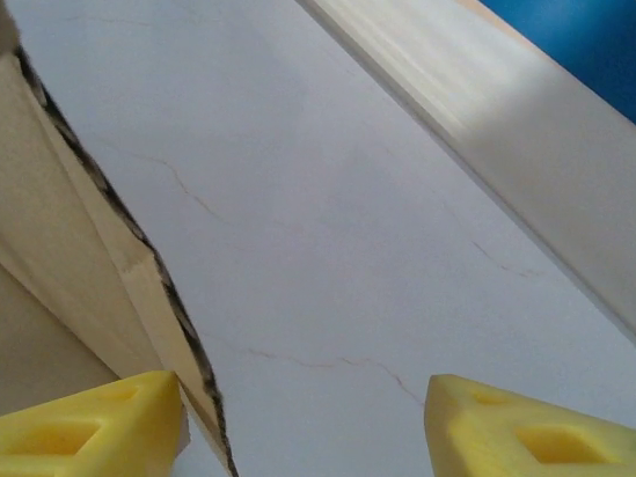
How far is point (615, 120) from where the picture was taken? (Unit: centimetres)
40.9 cm
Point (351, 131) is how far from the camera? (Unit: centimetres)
48.6 cm
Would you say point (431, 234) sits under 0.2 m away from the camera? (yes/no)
no
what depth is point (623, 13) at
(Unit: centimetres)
37.9 cm
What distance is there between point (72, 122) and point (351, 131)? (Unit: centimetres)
27.0 cm
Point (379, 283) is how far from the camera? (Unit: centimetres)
37.8 cm
